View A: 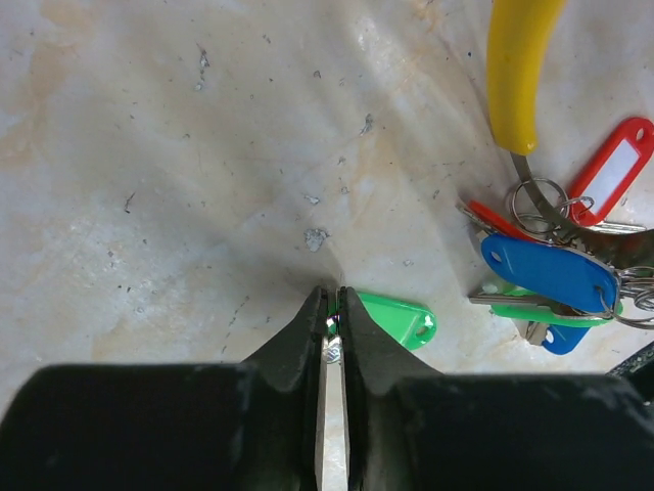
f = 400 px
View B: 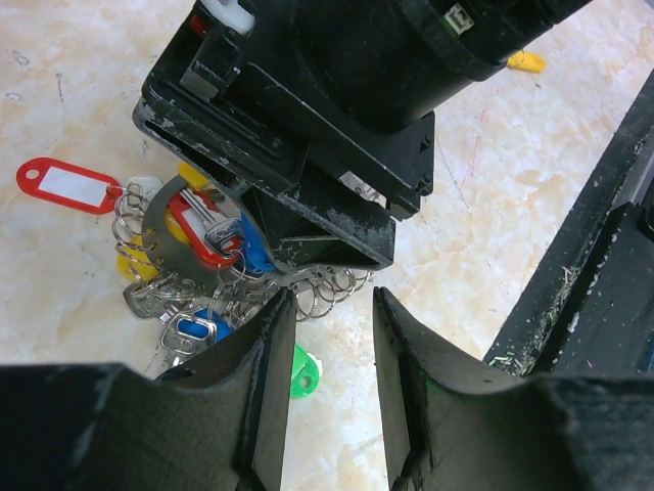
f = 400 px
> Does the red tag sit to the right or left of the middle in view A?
right
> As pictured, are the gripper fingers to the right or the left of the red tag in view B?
right
